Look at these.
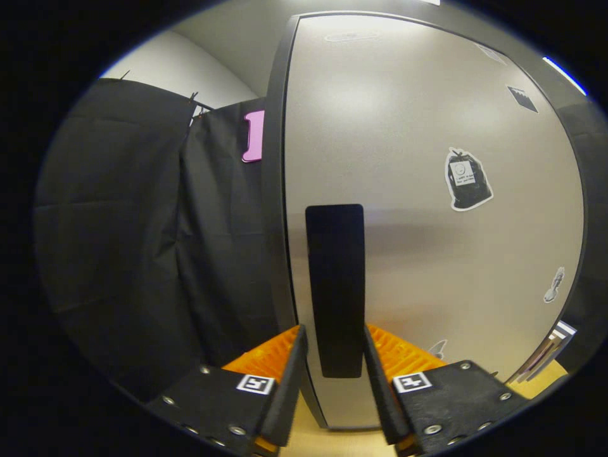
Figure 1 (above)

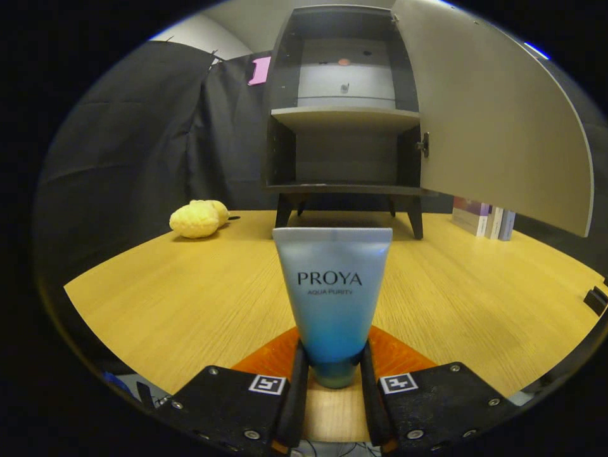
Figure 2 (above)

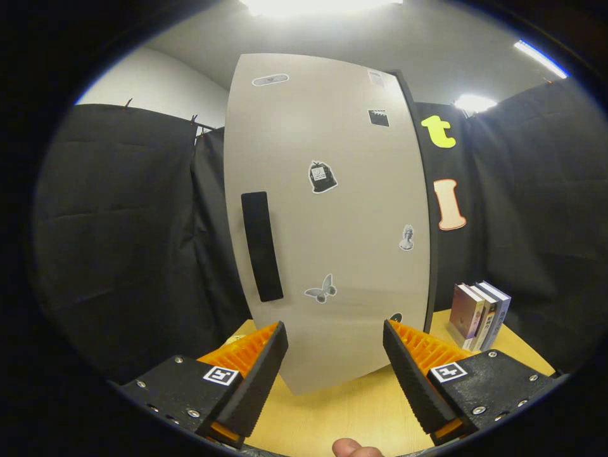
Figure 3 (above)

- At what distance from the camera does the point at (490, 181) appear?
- I'd say 74.6 centimeters.
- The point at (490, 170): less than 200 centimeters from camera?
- Yes
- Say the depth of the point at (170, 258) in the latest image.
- The depth is 88.7 centimeters.
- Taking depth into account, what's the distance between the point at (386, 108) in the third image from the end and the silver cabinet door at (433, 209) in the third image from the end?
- Roughly 9.4 centimeters.
